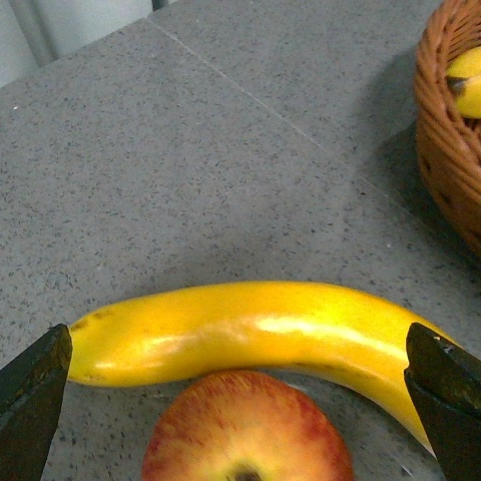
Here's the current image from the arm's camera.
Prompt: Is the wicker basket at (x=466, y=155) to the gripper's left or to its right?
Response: right

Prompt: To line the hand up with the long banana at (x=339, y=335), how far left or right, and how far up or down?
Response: 4.1 centimeters to the right, 2.6 centimeters down

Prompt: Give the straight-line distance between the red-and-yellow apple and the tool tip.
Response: 2.8 centimeters

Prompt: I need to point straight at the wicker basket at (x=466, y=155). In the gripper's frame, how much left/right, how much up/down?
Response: 10.0 centimeters to the right, 2.1 centimeters up

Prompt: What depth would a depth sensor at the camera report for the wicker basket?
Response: 15.9 centimeters

